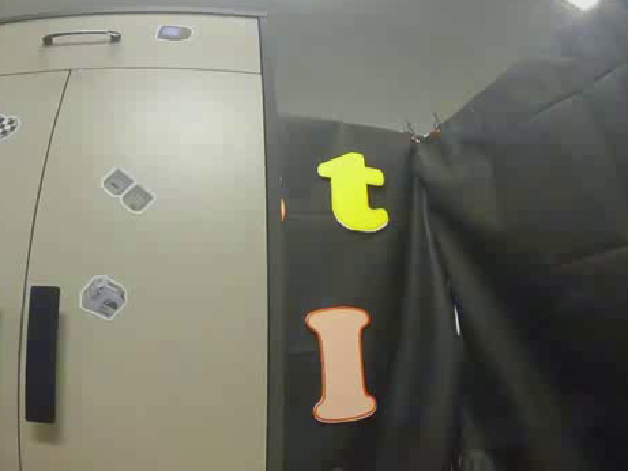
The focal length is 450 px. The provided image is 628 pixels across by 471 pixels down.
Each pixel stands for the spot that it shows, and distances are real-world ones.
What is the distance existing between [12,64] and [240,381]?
1.860 feet

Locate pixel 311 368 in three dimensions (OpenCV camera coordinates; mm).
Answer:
(1, 364, 1025)

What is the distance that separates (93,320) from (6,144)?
0.273m

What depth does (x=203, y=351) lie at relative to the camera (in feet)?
1.292

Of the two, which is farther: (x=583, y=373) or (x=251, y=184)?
(x=583, y=373)

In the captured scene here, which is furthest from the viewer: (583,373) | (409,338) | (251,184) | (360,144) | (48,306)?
(360,144)

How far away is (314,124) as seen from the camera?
138.4cm

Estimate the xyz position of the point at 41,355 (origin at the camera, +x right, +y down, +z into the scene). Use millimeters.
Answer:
(-240, 118, 321)

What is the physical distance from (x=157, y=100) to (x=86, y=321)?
0.316m

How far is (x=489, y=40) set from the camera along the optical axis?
1698mm

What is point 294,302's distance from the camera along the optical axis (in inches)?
42.86

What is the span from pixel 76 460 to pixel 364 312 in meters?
0.887

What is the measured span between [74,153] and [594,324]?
3.019 feet

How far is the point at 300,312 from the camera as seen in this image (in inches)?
42.57

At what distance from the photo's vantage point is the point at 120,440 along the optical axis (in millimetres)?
338

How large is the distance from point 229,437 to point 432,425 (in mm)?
823

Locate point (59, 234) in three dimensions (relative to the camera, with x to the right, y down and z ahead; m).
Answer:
(-0.259, -0.008, 0.398)

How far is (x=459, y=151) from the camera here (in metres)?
1.199

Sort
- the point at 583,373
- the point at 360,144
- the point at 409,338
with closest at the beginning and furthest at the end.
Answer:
1. the point at 583,373
2. the point at 409,338
3. the point at 360,144

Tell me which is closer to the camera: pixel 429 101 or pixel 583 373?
pixel 583 373

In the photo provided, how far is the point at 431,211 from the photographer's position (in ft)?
4.228

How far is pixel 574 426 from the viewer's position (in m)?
0.723

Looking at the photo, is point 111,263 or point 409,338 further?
point 409,338
